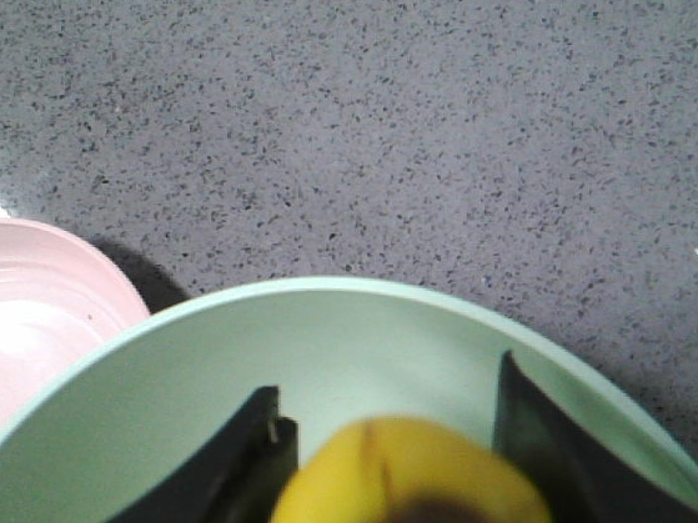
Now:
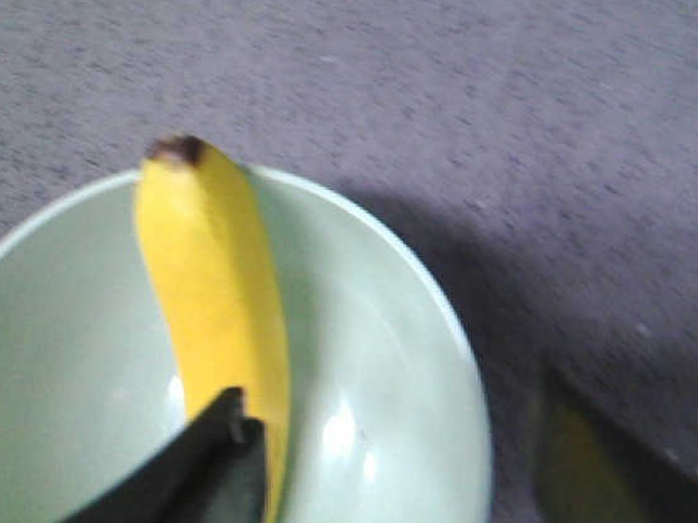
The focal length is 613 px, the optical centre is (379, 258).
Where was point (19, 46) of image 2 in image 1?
[253, 48]
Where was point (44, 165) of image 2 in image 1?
[231, 186]
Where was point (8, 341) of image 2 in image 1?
[116, 423]
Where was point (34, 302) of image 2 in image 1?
[166, 385]
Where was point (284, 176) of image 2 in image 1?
[577, 367]
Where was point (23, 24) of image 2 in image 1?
[265, 25]
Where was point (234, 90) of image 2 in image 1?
[474, 174]
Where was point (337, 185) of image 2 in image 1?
[570, 339]
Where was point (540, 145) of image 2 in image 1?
out of view
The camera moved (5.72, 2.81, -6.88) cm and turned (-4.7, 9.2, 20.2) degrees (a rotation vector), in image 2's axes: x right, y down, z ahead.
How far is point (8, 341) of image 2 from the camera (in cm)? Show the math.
Match in image 1: (116, 423)
Lens distortion: small
Without the rotation = (116, 423) rotated by (4.7, -9.2, -20.2) degrees = (72, 483)
Parallax in y = 483 − 341 = 142 px
Pixels from centre = 483 − 258 = 225 px
Depth = (focal length × move down − pixels from centre × move ahead) / parallax = (613 × 2.81 − 225 × (-6.88)) / 142 = (1722.53 − (-1548)) / 142 = 3270.53 / 142 = 23.0 cm
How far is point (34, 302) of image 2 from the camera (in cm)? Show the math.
Match in image 1: (166, 385)
Lens distortion: small
Without the rotation = (166, 385) rotated by (4.7, -9.2, -20.2) degrees = (108, 427)
Parallax in y = 427 − 302 = 125 px
Pixels from centre = 427 − 258 = 169 px
Depth = (focal length × move down − pixels from centre × move ahead) / parallax = (613 × 2.81 − 169 × (-6.88)) / 125 = (1722.53 − (-1162.72)) / 125 = 2885.25 / 125 = 23.1 cm
